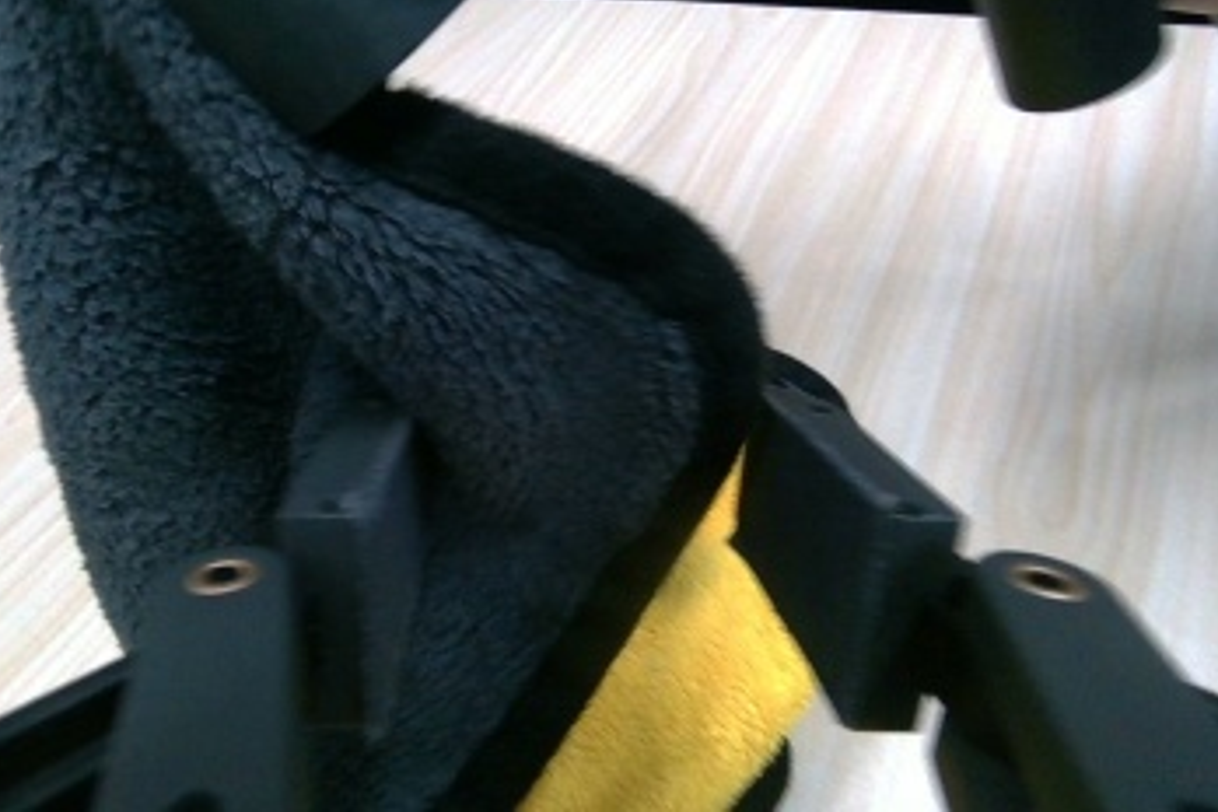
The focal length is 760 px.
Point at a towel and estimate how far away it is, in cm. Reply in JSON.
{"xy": [166, 190], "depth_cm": 9.1}
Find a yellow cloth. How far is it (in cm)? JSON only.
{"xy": [701, 698], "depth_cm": 16.1}
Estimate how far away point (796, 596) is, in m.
0.086
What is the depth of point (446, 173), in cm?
8.8
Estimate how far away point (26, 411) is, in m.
0.309
